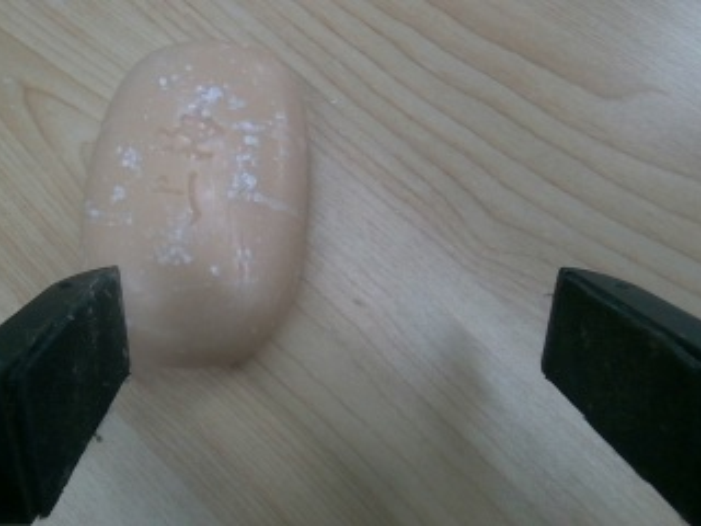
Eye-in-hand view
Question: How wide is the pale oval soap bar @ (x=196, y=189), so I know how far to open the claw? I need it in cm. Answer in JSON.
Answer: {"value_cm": 5.4}

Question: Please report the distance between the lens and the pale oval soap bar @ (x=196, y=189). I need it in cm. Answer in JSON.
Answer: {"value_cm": 11.3}

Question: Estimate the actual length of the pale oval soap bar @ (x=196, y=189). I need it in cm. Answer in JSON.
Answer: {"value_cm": 8.3}

